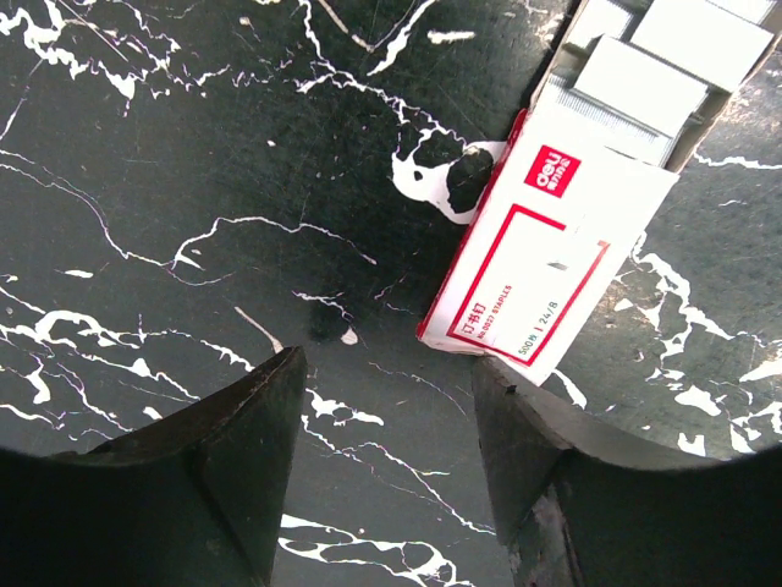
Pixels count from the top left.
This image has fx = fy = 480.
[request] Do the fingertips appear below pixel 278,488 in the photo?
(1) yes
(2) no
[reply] (2)
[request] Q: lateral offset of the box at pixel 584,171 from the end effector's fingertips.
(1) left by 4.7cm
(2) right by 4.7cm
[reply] (2)
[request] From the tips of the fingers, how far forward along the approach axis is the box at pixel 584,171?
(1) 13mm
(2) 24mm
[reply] (1)
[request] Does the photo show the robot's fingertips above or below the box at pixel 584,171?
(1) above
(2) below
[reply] (2)
